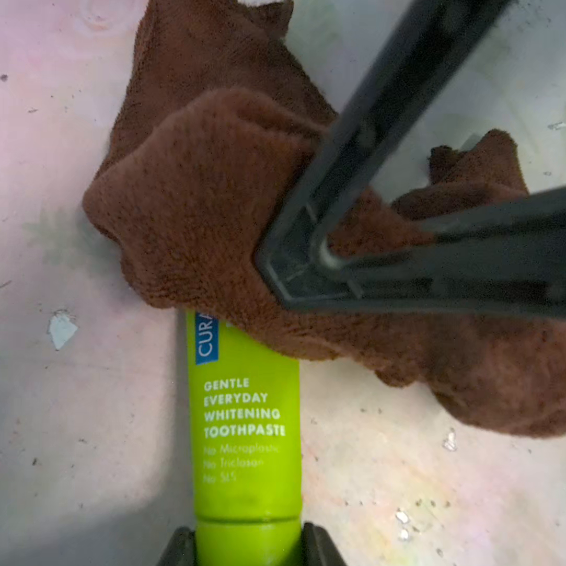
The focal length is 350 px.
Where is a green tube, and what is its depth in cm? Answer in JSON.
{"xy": [243, 381], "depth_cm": 9.0}
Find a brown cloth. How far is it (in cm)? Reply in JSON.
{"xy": [215, 161], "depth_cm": 7.1}
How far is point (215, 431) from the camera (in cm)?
9.0
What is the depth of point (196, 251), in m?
0.080
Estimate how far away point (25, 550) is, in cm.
10.3
